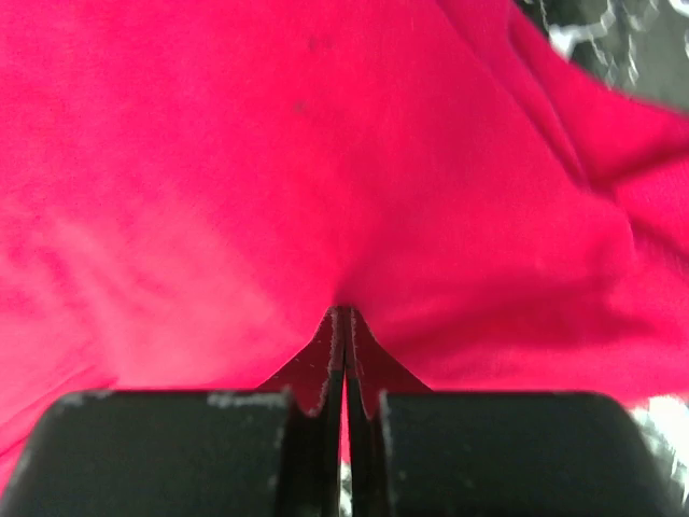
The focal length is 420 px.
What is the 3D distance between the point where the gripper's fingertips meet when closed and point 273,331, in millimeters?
34

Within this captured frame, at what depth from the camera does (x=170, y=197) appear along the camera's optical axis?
15.1 cm

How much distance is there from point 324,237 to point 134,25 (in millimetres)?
84

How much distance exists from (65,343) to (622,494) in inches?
9.03

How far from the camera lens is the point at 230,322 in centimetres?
17.2

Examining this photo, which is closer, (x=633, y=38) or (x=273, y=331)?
(x=633, y=38)

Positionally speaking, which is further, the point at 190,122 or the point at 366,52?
the point at 190,122

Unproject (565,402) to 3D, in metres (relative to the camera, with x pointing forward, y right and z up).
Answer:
(0.034, 0.018, -0.011)

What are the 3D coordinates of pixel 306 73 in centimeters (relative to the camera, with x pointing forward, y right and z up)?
(11.8, -1.2, 5.3)

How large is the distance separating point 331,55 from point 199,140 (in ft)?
0.171

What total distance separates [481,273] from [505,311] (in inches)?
0.71

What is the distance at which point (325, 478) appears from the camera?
6.1 cm

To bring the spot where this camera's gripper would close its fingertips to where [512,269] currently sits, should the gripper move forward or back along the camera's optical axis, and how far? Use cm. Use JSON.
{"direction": "back", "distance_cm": 2.1}

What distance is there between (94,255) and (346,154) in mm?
116

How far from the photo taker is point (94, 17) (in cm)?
12.4

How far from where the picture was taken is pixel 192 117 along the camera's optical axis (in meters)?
0.134

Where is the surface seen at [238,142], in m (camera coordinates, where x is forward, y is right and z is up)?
(0.134, -0.035, 0.038)

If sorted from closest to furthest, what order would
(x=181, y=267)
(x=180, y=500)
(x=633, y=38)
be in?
1. (x=180, y=500)
2. (x=633, y=38)
3. (x=181, y=267)

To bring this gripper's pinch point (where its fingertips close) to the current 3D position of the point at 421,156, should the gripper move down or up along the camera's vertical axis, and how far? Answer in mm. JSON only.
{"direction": "up", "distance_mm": 50}

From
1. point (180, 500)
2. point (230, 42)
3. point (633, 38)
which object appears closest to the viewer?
point (180, 500)

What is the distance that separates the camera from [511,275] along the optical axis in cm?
12.9

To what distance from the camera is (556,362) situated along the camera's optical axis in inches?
5.35

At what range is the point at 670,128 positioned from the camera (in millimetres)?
103

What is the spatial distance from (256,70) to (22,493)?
116 millimetres

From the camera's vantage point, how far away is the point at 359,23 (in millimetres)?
108

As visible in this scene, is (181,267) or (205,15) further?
(181,267)

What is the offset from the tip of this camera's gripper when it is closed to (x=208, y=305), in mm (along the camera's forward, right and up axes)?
(22, -55, 2)
